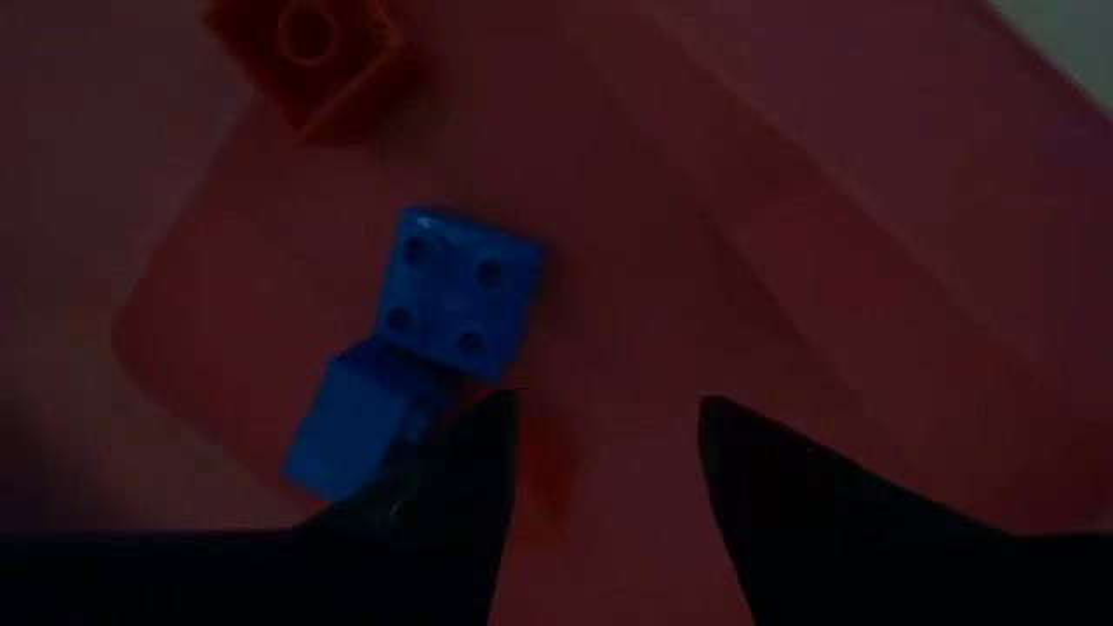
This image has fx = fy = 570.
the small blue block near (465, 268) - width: 3.2 centimeters
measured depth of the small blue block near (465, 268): 12.3 centimeters
